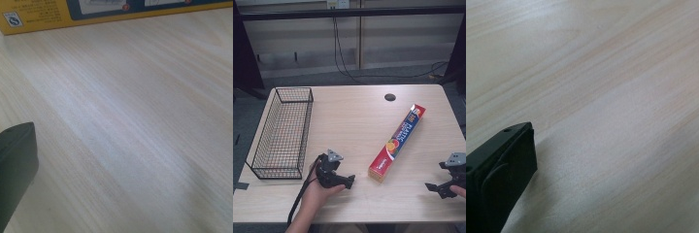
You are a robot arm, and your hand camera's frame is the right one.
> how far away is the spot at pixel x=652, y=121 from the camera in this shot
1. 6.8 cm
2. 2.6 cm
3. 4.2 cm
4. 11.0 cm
4
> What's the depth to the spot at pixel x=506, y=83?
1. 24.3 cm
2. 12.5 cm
2
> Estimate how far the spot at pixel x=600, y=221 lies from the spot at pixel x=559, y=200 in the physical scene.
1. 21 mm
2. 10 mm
1
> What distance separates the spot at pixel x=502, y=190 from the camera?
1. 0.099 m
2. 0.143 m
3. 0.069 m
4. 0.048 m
3
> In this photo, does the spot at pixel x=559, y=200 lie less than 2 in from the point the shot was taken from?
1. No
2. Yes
1
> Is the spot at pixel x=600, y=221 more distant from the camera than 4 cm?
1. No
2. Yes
2
